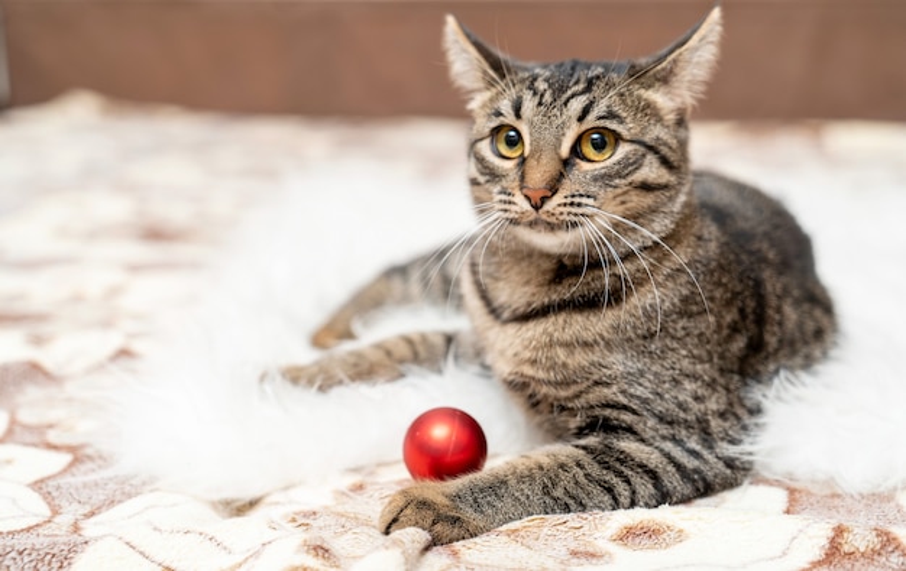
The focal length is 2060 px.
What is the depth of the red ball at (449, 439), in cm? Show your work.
Opposite edges: (402, 444), (487, 444)
Physical size: about 3.3 cm
Size in the image = 487 - 402 = 85 px
Depth = focal length * physical size / size in the image = 2060 * 3.3 / 85 = 80.0 cm
